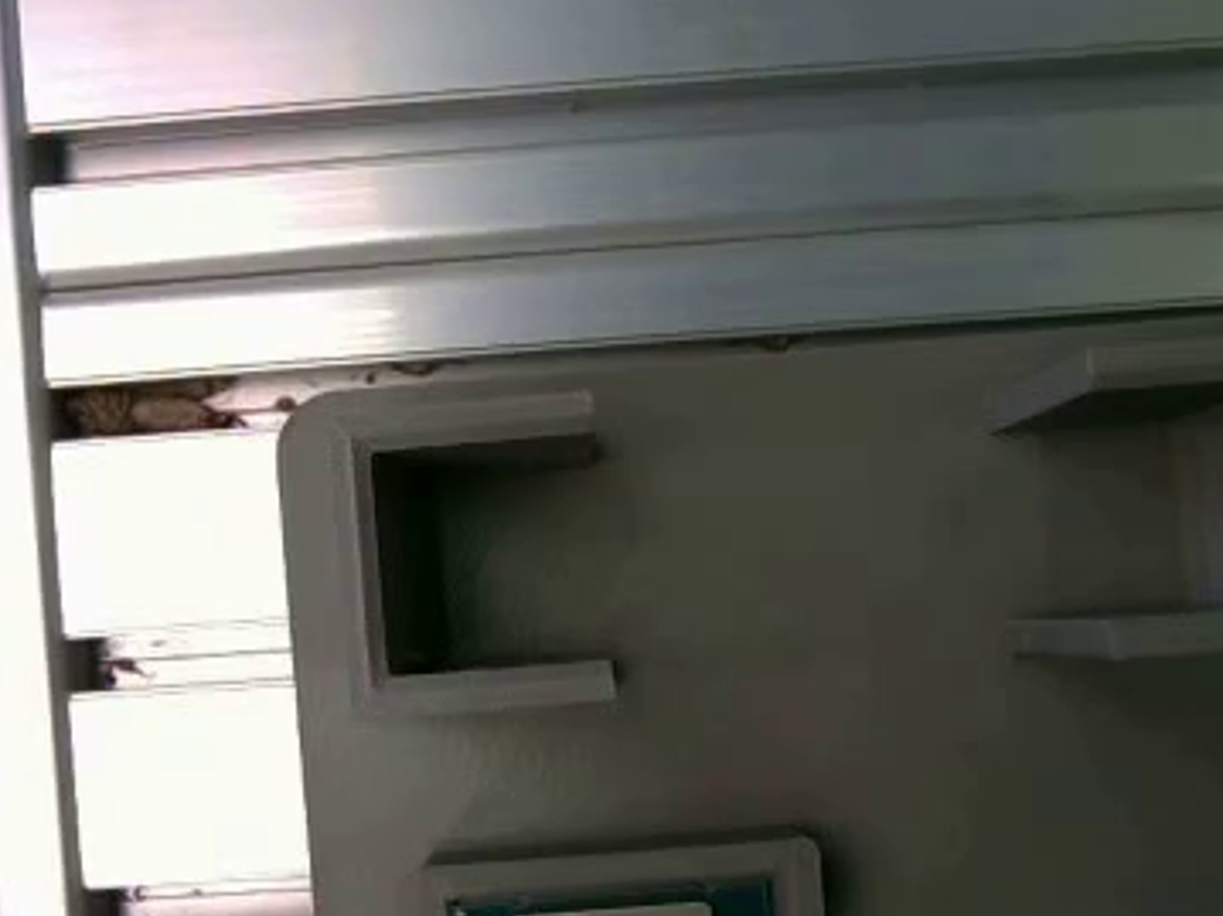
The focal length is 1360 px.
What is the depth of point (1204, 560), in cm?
19.4
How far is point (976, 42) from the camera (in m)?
0.206
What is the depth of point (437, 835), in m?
0.205
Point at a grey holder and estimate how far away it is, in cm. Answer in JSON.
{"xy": [1204, 454], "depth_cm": 19.1}
